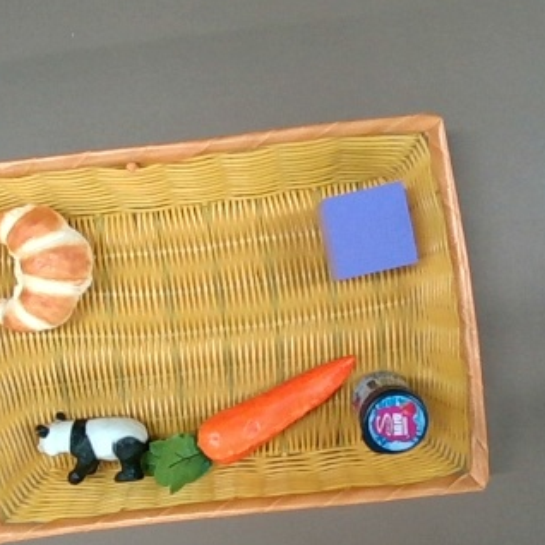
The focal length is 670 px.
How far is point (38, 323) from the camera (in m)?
0.51
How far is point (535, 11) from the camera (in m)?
0.53
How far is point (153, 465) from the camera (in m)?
0.53
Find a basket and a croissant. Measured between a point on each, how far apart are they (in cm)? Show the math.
Basket: at (211, 302), depth ≈ 54.7 cm
Croissant: at (52, 254), depth ≈ 49.7 cm
Offset in the image plane ≈ 11.8 cm
Depth offset = 54.7 − 49.7 = 5.0 cm
Total distance = √(offset in the image plane² + depth offset²) = √(11.8² + 5.0²) = 12.8 cm
